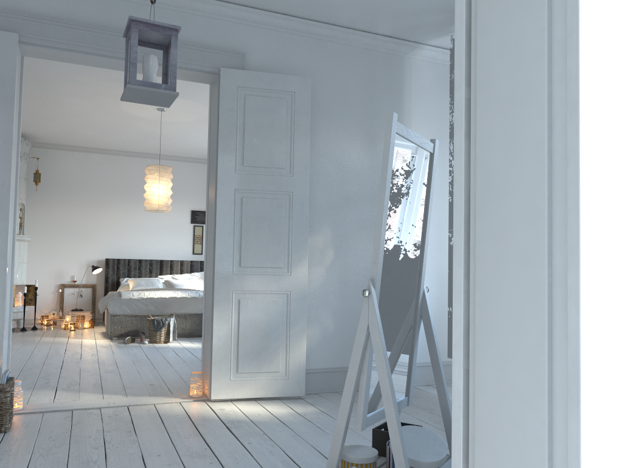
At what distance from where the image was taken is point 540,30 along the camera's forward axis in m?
1.10

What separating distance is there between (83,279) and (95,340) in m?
2.32

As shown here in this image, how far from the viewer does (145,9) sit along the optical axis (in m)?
3.72

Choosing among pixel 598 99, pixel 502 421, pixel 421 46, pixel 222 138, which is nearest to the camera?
pixel 598 99

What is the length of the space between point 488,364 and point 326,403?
8.92 feet

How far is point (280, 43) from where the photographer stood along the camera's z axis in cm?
409

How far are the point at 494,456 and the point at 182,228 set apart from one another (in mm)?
8553

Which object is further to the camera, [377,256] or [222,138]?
[222,138]

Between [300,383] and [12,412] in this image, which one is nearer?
[12,412]

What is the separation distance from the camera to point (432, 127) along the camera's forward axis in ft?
15.1

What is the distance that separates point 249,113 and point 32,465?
254cm

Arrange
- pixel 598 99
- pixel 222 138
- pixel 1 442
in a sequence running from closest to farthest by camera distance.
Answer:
pixel 598 99 → pixel 1 442 → pixel 222 138

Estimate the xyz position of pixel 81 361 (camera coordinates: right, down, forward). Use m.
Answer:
(-2.22, 1.14, 5.22)

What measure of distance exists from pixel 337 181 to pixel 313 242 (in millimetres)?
529

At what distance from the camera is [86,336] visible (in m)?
7.04

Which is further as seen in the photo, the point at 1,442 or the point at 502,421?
the point at 1,442

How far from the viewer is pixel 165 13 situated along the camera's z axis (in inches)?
148

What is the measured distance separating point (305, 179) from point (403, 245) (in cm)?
193

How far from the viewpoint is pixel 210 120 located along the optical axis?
13.6ft

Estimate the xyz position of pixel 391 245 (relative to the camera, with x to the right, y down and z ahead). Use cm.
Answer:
(30, 1, 202)

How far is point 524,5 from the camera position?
1.14m

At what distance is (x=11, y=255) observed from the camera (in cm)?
359

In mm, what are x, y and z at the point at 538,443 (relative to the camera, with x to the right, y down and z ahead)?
(447, 392, 1061)
